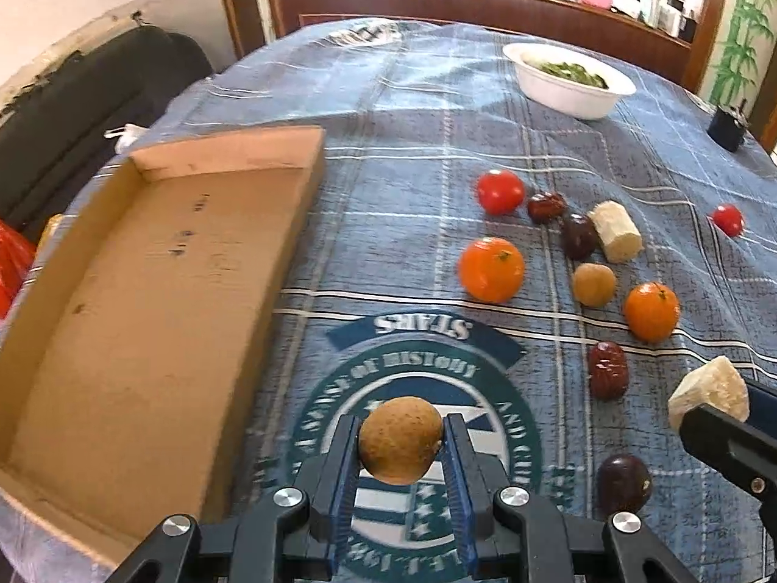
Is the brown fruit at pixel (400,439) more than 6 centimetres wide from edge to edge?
no
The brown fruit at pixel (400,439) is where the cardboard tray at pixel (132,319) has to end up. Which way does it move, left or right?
right
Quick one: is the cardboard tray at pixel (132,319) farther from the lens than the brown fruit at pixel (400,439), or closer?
farther
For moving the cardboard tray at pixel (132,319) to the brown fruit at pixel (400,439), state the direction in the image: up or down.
down
